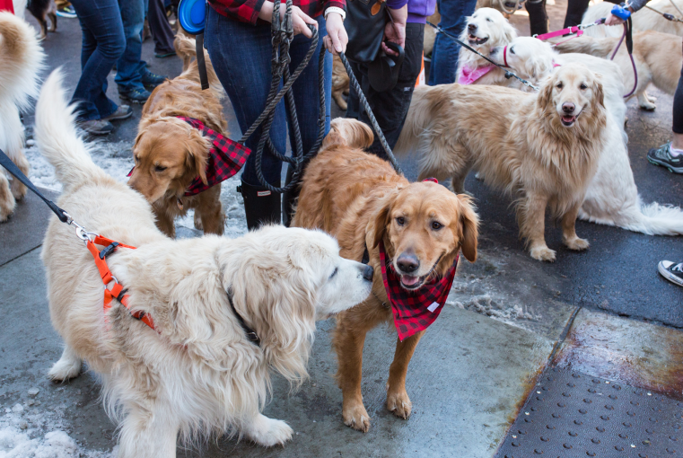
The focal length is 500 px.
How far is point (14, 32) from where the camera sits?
3384mm

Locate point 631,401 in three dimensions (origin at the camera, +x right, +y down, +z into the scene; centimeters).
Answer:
(140, 84, 247)

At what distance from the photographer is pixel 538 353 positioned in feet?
8.94

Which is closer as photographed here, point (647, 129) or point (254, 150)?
point (254, 150)

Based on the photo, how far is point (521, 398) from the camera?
244 cm

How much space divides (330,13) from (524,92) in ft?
8.49

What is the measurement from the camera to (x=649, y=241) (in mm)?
3868

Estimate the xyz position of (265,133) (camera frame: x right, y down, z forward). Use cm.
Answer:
(-40, -50, 260)

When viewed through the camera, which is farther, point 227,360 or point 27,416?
point 27,416

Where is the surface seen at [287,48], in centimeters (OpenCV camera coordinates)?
(-26, -87, 239)

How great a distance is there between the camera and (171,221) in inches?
127

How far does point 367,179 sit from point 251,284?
3.58ft

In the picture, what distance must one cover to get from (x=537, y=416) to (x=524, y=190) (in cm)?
193

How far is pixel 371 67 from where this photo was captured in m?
3.35

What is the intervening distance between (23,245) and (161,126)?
1.42m

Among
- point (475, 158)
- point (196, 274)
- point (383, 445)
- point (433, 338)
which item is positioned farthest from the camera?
point (475, 158)

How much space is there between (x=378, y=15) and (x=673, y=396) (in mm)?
2633

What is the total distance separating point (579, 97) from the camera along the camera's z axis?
3.52 metres

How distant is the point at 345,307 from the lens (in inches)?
74.4

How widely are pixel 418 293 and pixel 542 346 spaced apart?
1095 millimetres

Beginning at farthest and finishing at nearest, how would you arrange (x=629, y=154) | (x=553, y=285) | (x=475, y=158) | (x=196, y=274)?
(x=629, y=154), (x=475, y=158), (x=553, y=285), (x=196, y=274)

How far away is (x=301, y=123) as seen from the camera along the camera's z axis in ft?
9.46
